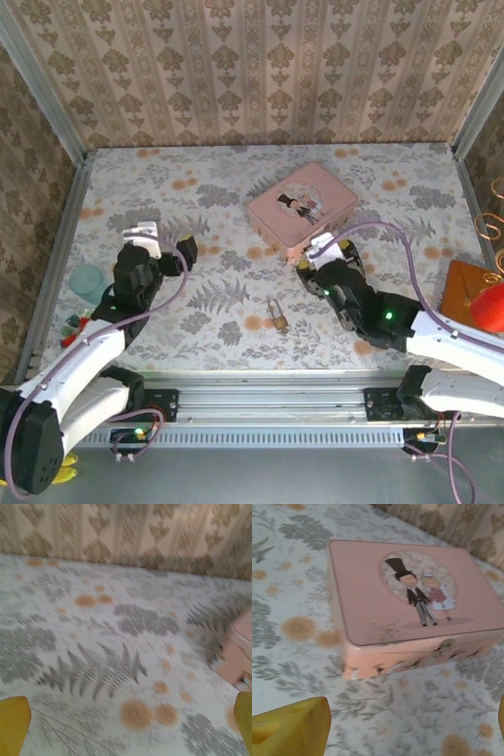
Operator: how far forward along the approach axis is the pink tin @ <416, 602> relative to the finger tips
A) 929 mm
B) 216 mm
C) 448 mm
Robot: B
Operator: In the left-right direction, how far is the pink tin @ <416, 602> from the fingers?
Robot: right: 6 mm
